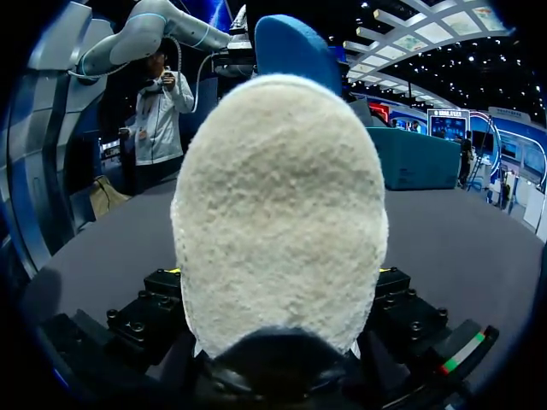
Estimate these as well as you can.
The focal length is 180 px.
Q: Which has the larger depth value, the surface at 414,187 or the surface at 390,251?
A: the surface at 414,187
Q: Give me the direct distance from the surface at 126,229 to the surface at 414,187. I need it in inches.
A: 23.3 inches
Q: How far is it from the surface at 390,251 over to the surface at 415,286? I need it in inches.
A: 2.2 inches
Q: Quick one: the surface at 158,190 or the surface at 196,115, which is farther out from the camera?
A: the surface at 196,115
